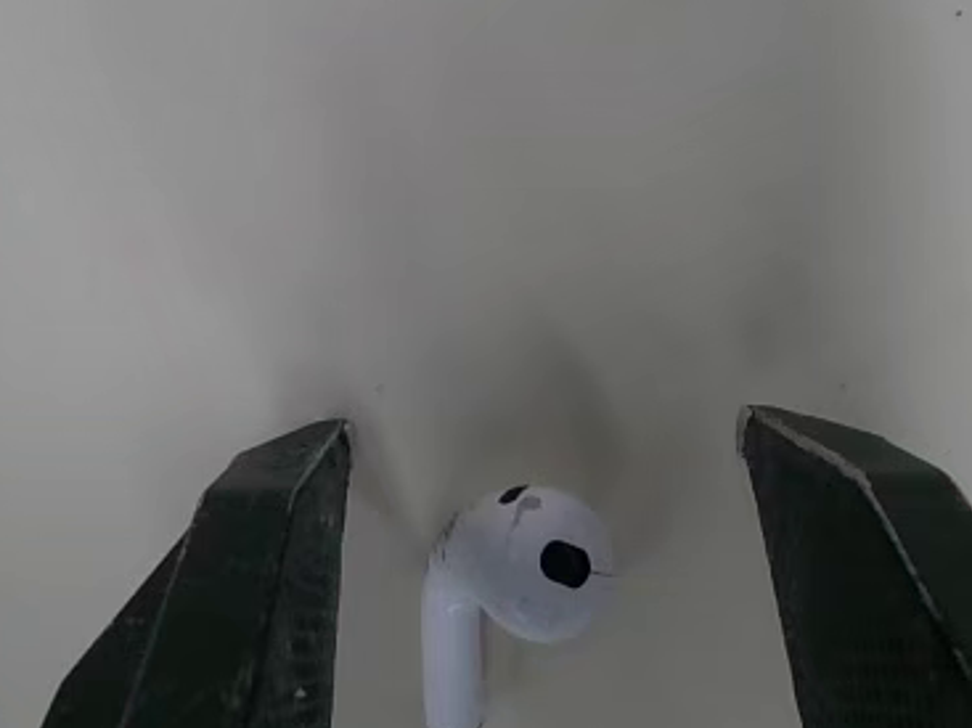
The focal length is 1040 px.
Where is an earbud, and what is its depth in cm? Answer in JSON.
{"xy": [512, 594], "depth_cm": 9.5}
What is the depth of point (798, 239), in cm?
10.1
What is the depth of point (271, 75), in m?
0.094
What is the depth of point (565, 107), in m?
0.096
